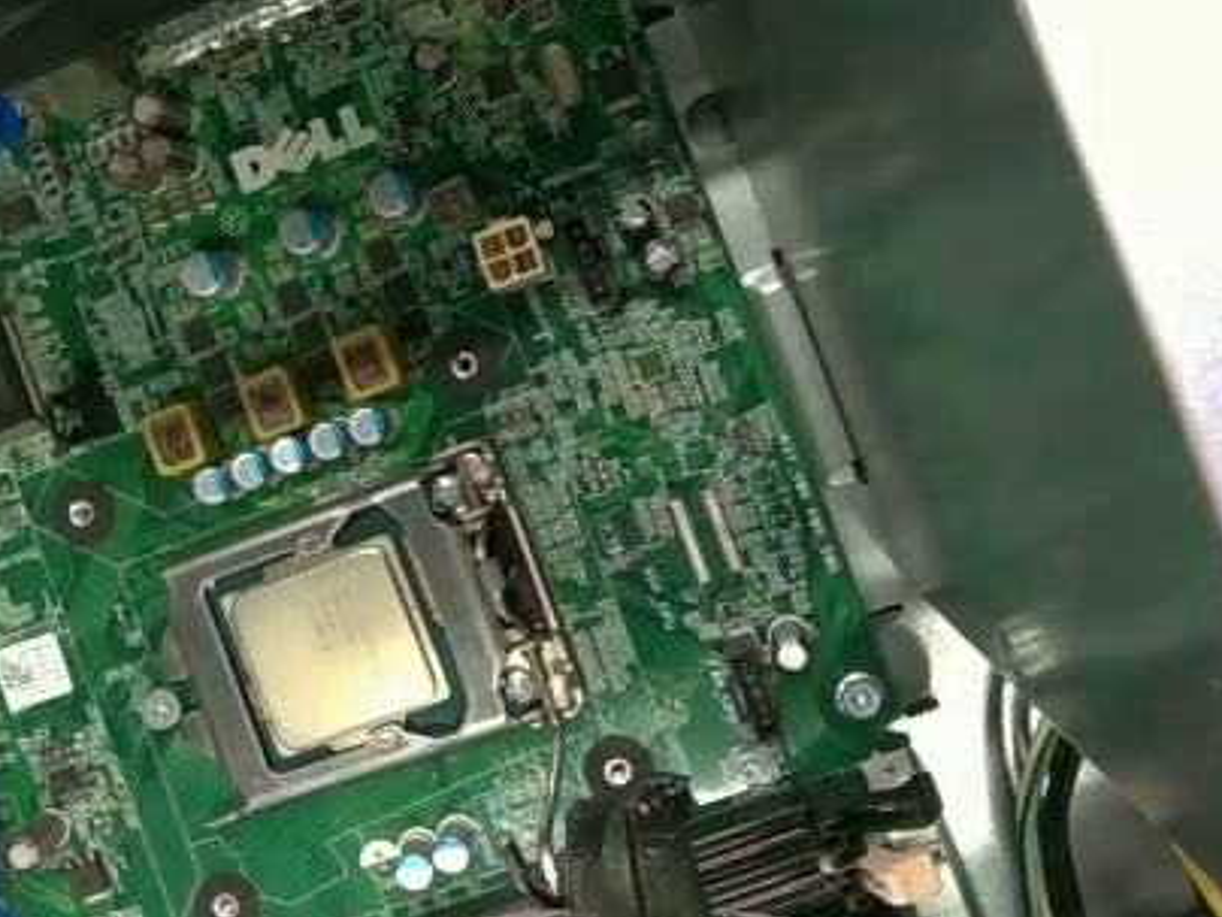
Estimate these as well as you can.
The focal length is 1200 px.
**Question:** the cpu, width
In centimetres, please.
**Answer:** 3

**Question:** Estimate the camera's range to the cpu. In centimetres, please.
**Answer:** 21

